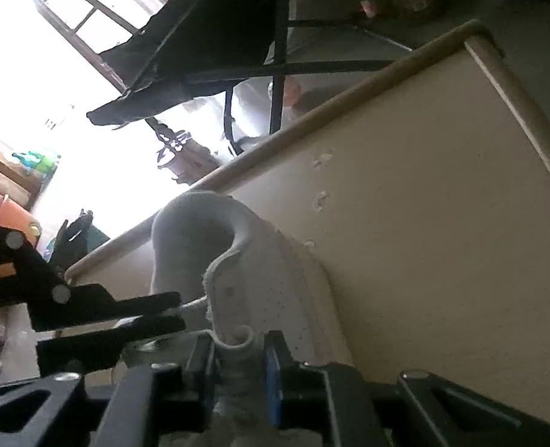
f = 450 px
How much distance separates the camera from the point at <256, 351>, in centimeters? Tell me briefly.
About 12.7 centimeters from the camera.

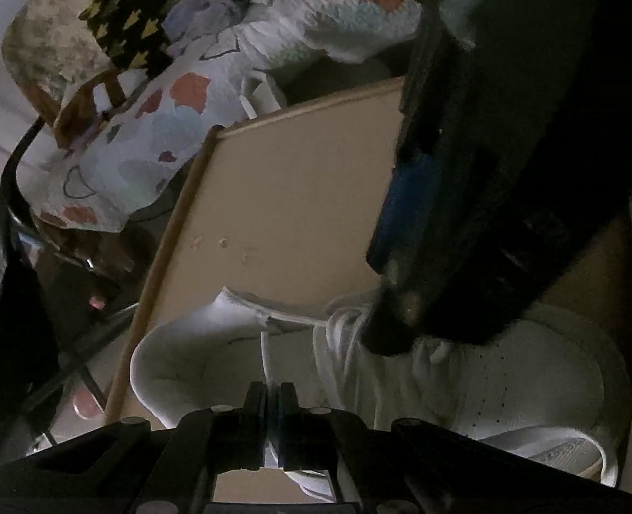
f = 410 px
How much distance separates the camera from the point at <166, 506>, in centimeters? Tell me briefly.
About 5.4 centimeters from the camera.

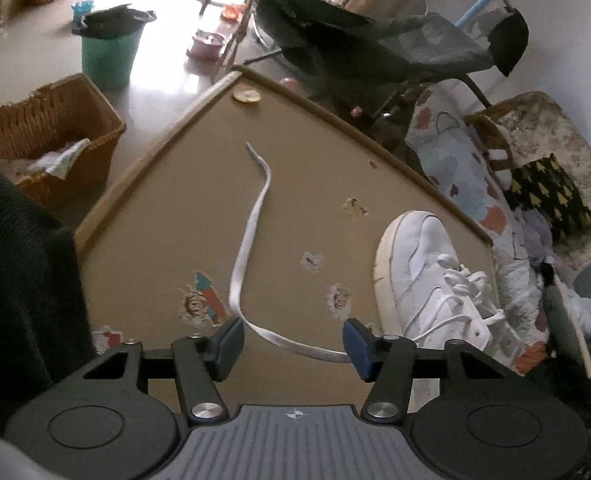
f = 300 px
How much distance separates the camera from the point at <330, 338>, in centimeters? Tell me briefly.
About 18.9 centimeters from the camera.

